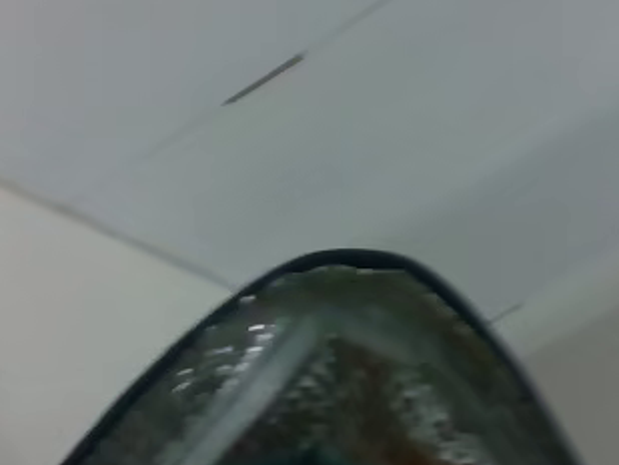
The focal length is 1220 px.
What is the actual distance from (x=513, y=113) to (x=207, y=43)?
11.13 inches

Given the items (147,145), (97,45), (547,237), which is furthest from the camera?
(547,237)

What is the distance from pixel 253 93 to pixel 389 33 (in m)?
0.07

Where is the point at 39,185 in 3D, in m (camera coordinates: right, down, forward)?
(-0.125, -0.021, 0.573)

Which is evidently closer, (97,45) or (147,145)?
(97,45)

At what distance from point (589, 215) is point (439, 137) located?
1.125 feet

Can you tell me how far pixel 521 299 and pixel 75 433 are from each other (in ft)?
2.55

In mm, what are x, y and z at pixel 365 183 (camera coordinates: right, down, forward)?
(34, -30, 749)

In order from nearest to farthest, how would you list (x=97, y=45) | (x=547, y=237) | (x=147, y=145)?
1. (x=97, y=45)
2. (x=147, y=145)
3. (x=547, y=237)

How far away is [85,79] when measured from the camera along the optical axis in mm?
511

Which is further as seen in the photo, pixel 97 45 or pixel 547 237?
pixel 547 237

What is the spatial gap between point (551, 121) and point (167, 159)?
0.30 metres

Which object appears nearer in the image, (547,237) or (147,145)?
(147,145)

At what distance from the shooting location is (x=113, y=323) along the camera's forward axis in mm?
593

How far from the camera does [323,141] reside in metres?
0.67

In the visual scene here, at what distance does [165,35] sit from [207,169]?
136 mm

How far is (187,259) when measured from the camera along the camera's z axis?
2.406 feet

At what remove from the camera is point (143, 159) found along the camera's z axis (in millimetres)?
596

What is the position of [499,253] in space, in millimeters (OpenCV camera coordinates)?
(159, 18, 1019)

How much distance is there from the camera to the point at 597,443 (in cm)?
145.3

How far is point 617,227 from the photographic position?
1113mm

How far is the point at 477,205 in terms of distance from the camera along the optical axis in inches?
34.83

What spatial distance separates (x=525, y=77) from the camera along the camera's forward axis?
713 mm
